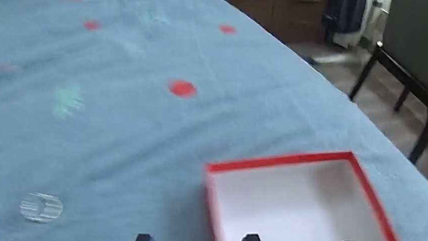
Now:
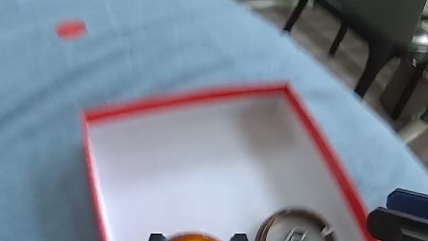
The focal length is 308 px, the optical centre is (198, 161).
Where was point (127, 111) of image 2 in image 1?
[237, 165]
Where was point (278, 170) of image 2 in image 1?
[341, 216]
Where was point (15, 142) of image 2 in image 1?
[145, 178]
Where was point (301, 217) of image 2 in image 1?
out of view
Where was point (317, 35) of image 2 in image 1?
[385, 91]
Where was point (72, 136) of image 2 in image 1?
[192, 179]
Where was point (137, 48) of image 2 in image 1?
[238, 112]
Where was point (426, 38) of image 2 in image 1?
out of view
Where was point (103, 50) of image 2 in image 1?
[211, 111]
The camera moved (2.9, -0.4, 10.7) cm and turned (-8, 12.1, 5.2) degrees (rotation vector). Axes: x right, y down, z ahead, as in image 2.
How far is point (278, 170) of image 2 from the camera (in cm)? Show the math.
In image 1: (341, 216)
Lens distortion: too large to triangulate
Estimated depth: about 28.4 cm
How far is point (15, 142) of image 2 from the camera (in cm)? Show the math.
In image 1: (145, 178)
Lens distortion: too large to triangulate
Estimated depth: about 25.9 cm
